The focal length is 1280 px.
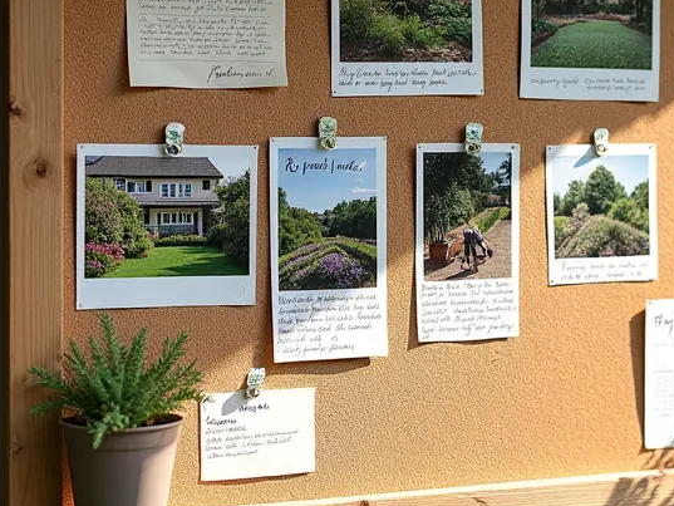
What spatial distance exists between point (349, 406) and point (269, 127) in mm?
455

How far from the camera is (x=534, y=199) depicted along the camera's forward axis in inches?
82.6

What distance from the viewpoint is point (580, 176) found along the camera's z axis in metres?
2.11

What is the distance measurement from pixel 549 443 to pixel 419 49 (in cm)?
69

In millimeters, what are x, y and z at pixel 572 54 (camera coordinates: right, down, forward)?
(392, -330, 2095)

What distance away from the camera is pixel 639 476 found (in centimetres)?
214

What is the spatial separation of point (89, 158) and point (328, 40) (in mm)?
404

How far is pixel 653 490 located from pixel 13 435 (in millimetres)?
1037

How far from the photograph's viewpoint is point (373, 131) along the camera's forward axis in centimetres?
201

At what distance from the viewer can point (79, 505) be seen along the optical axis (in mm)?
1833

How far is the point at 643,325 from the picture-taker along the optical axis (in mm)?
2165

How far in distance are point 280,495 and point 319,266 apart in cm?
36

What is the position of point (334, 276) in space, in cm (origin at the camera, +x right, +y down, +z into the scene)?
(0, 4, 201)

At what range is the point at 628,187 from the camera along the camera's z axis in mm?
2138

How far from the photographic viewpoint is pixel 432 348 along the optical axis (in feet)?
6.76

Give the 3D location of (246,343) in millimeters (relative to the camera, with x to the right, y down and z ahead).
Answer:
(-137, 138, 1988)

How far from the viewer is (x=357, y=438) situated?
204cm

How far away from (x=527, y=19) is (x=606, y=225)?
0.37 m
